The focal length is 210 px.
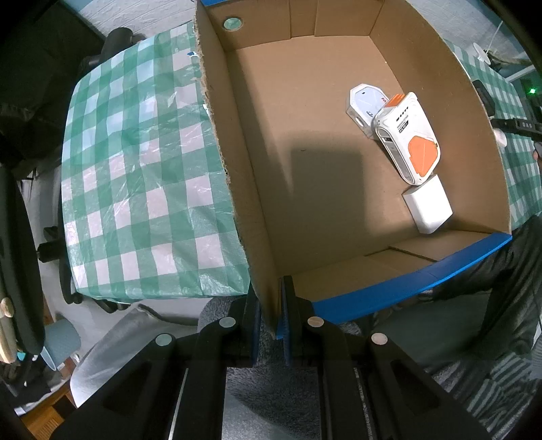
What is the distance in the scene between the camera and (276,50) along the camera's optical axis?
0.642 feet

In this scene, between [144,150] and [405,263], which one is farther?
[144,150]

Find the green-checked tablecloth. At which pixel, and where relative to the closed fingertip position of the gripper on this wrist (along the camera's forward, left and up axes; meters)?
[136,169], offset (0.089, 0.169, 0.108)

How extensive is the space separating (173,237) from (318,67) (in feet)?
0.88

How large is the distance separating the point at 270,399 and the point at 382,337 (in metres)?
0.15

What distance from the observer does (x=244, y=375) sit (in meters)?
0.15

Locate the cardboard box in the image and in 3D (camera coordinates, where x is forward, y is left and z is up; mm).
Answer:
[305,169], at (200, -36, 57)

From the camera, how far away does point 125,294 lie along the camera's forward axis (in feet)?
0.71

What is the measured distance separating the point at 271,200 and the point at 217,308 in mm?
125

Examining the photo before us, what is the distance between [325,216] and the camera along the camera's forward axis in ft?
0.66

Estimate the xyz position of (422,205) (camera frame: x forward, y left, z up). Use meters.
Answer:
(0.173, -0.160, 0.022)

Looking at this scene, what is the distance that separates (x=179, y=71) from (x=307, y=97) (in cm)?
17.9

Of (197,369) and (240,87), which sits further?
(240,87)

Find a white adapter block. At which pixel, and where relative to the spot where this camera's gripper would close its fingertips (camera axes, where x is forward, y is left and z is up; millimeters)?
[429, 203], offset (41, -169, 60)

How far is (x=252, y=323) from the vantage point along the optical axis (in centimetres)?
8.3

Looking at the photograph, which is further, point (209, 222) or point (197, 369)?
point (209, 222)

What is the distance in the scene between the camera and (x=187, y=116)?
0.21 metres

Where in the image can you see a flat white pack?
(365,102)

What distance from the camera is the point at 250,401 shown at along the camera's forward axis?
14.6 centimetres

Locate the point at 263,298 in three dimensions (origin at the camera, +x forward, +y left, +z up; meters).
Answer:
(0.105, 0.003, -0.037)

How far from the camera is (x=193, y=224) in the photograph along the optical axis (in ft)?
0.72
